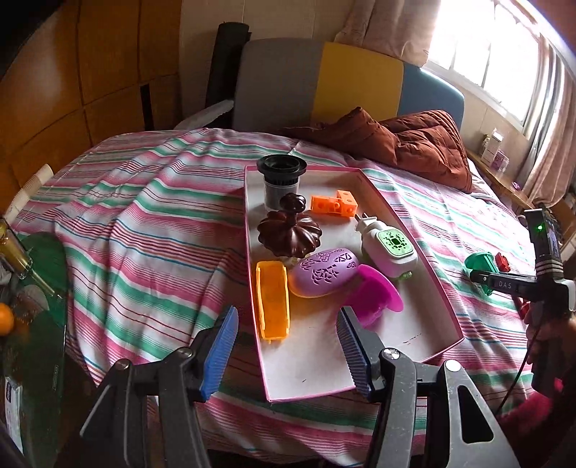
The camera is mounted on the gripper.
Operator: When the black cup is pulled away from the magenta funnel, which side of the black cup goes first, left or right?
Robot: left
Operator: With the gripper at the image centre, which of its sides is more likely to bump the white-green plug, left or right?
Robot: right
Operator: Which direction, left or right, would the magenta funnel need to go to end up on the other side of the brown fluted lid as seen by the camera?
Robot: left
